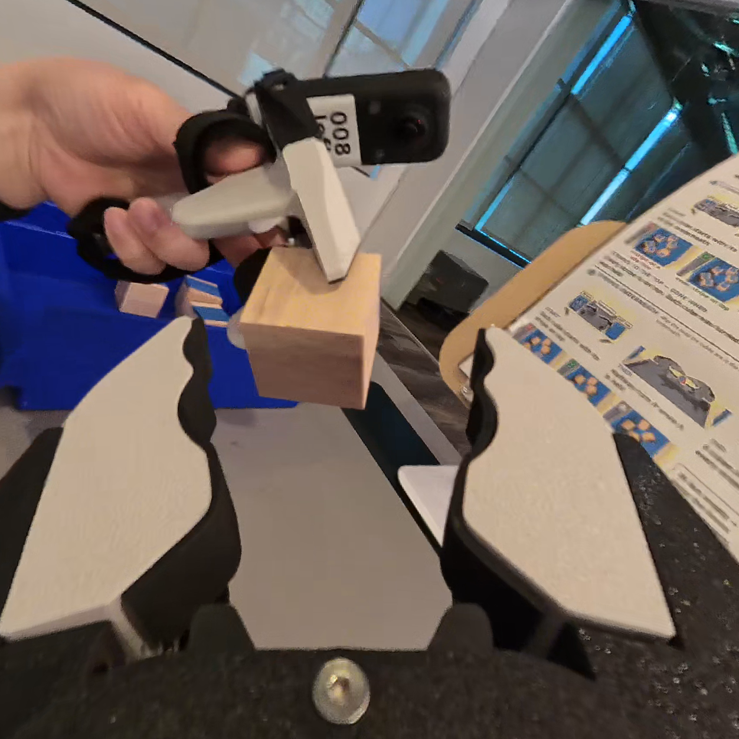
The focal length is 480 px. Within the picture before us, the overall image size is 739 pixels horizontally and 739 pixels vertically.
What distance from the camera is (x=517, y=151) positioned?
4169 mm

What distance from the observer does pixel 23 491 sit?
2.81 inches

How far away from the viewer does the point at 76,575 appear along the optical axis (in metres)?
0.061

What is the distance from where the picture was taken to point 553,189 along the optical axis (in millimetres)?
4779

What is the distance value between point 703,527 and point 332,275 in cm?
10.6

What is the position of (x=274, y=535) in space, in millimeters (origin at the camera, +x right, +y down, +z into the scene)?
(-77, 130, 376)

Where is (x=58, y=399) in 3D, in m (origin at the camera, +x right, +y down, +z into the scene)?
(-0.230, 0.022, 0.338)

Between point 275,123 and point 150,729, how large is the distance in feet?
0.600

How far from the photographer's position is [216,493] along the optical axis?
74 mm

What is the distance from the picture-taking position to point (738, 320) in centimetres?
40.4

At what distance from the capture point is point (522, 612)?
66mm

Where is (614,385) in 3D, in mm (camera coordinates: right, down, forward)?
(211, 12, 425)

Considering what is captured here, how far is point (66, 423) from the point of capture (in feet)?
0.278

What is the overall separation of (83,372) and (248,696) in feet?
1.130

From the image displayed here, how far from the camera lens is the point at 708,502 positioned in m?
0.365
